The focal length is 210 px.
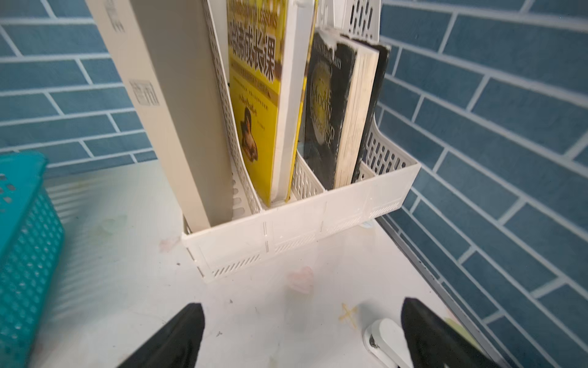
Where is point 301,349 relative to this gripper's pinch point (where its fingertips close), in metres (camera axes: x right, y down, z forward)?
(0.002, 0.110, 0.128)

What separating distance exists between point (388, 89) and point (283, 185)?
0.752ft

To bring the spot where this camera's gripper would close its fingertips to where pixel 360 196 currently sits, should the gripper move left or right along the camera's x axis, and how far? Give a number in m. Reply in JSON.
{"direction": "right", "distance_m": 0.082}

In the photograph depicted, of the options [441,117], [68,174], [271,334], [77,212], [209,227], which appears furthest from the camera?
[68,174]

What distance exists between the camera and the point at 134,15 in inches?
4.20

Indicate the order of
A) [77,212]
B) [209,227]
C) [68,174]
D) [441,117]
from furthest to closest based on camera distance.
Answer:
[68,174]
[77,212]
[441,117]
[209,227]

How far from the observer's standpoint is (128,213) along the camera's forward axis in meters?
0.328

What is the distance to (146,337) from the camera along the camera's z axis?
8.59 inches

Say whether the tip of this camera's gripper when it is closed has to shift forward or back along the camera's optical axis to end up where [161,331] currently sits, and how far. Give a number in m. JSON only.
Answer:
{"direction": "back", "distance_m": 0.019}

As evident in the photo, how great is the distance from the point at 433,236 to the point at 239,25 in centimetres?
39.6

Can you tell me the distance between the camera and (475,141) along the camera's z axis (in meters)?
0.238

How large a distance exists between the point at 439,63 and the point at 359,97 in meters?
0.133

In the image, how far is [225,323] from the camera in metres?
0.235

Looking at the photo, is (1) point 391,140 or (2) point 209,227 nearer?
(2) point 209,227

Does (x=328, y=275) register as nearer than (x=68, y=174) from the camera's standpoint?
Yes

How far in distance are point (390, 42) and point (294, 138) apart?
8.74 inches

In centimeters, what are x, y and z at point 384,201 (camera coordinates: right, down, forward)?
(13.6, 1.8, 31.4)

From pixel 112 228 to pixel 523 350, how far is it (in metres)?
0.553

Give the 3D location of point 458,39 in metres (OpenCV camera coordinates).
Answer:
(0.187, -0.159, 0.235)

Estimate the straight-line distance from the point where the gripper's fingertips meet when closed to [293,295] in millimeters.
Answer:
181

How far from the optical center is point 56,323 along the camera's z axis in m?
0.222

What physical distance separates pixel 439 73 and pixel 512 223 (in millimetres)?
183

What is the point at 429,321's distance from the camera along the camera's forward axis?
3.19 inches

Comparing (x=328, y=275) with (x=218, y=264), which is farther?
(x=328, y=275)

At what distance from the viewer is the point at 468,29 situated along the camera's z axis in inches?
8.85

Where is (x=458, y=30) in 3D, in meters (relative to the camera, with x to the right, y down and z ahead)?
(0.185, -0.168, 0.233)

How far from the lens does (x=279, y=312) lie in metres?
0.247
